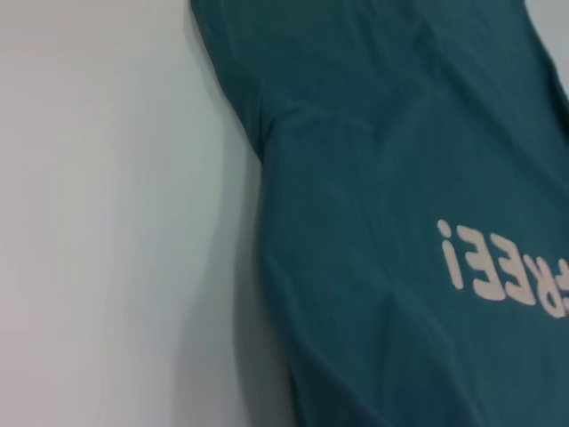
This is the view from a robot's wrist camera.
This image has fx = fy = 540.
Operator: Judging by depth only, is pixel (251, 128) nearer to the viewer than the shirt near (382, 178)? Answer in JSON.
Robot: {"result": true}
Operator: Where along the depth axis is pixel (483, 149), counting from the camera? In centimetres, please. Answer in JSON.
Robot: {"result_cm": 46.1}
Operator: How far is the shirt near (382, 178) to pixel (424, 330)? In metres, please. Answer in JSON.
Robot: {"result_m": 0.111}
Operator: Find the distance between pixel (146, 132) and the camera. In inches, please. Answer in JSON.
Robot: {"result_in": 10.0}
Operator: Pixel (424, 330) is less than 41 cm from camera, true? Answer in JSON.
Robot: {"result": true}
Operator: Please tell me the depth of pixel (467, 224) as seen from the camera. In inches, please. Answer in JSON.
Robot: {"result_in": 15.1}
